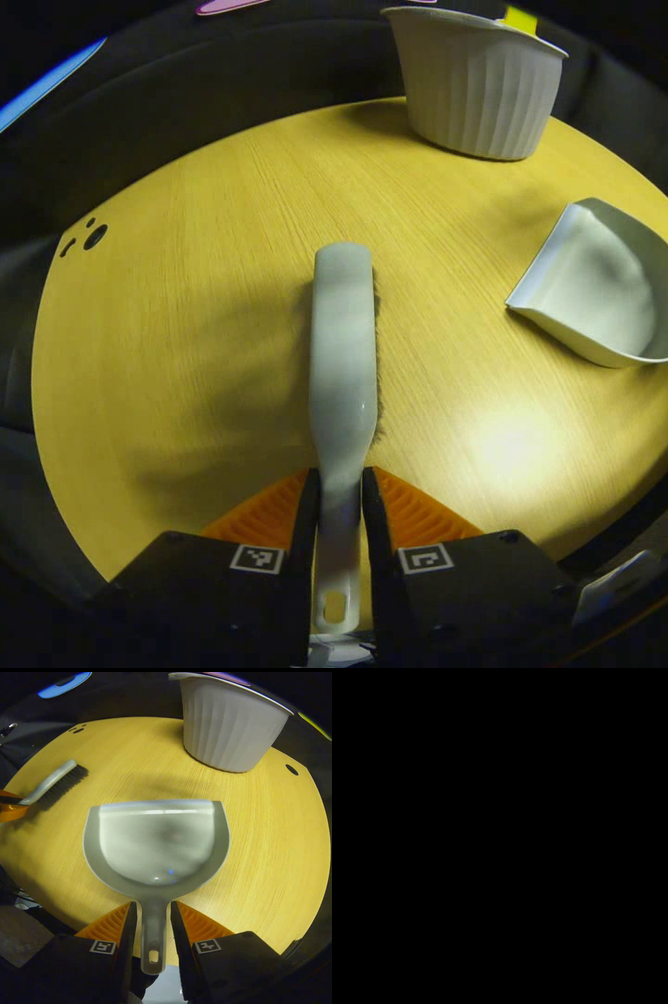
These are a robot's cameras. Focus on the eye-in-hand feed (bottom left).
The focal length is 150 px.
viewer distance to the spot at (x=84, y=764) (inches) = 11.5
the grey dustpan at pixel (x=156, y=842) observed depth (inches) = 8.1
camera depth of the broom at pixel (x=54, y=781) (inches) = 8.1
